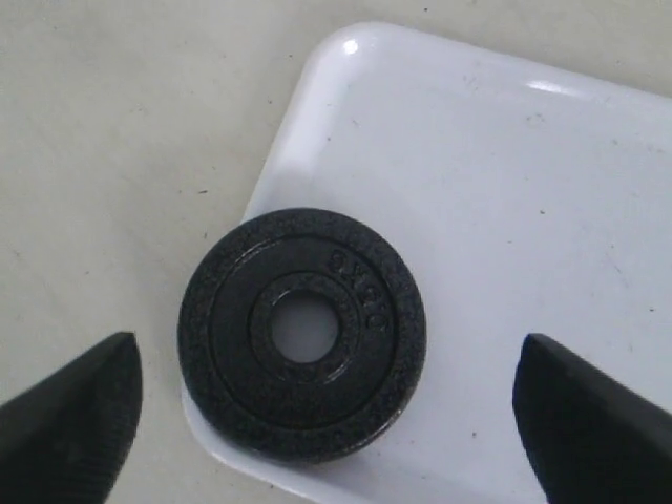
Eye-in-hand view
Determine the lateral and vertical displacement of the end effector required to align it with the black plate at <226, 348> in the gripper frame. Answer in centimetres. 3.8 left / 3.3 down
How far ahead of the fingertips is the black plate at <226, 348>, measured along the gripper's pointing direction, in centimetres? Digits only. 5.9
